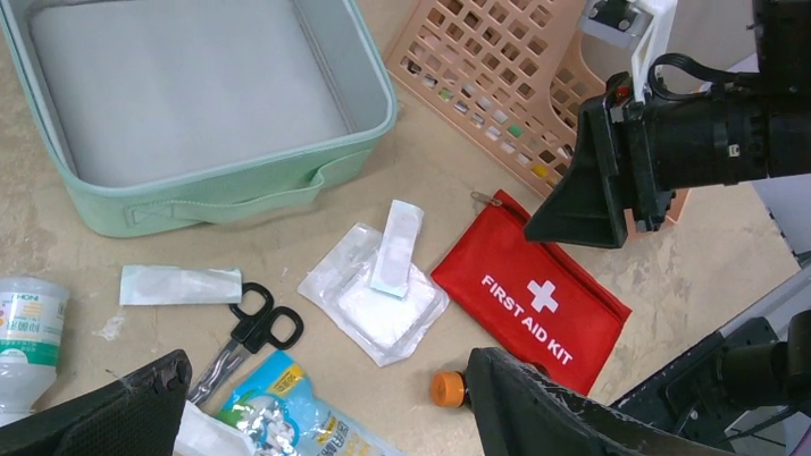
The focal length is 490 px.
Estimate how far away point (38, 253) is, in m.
0.354
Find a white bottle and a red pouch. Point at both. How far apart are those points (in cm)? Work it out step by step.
White bottle: at (17, 348), depth ≈ 29.6 cm
Red pouch: at (518, 284), depth ≈ 46.6 cm
Gap across the image ≈ 36.2 cm
Depth gap = 46.6 − 29.6 = 17.0 cm
Straight-line distance = √(gap across the image² + depth gap²) = √(36.2² + 17.0²) = 40.0 cm
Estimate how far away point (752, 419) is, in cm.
53.1
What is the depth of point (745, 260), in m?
0.611
